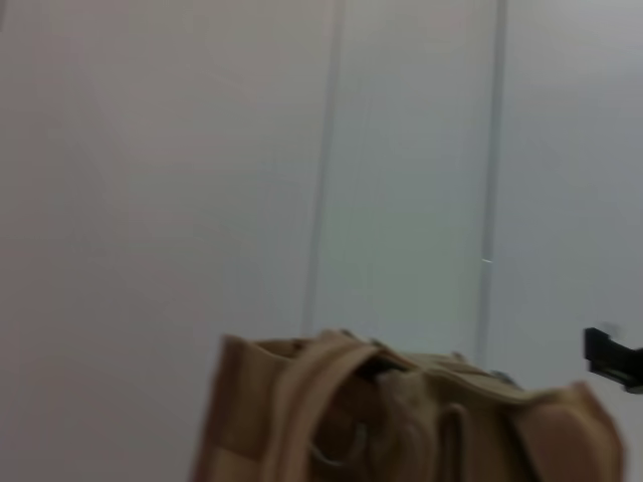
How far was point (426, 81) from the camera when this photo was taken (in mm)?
576

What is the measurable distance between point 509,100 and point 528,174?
0.266 feet

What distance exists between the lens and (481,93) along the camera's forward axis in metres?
0.64

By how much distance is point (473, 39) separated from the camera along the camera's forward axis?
0.63 m

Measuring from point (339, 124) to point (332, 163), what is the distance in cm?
3.4

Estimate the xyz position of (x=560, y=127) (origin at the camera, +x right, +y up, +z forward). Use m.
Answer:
(0.244, 0.117, 0.616)

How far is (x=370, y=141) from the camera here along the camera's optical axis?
52.3 centimetres

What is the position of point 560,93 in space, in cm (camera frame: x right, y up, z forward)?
(24.5, 15.0, 61.8)

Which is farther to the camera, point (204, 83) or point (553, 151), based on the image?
point (553, 151)

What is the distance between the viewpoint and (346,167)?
0.50m

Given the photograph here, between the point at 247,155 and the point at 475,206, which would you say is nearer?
the point at 247,155

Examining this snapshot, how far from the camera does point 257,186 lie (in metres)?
0.44

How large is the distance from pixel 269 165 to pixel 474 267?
0.27 metres

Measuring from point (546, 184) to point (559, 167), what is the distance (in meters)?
0.02

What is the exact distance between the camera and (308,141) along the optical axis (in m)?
0.47

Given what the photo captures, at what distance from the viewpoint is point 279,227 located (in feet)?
1.47

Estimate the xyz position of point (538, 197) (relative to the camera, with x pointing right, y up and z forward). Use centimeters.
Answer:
(22.5, 4.7, 62.2)

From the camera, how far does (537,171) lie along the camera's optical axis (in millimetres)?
624

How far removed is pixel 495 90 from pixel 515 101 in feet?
0.08

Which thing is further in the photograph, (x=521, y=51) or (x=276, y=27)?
(x=521, y=51)

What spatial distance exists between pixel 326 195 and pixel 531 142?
266mm
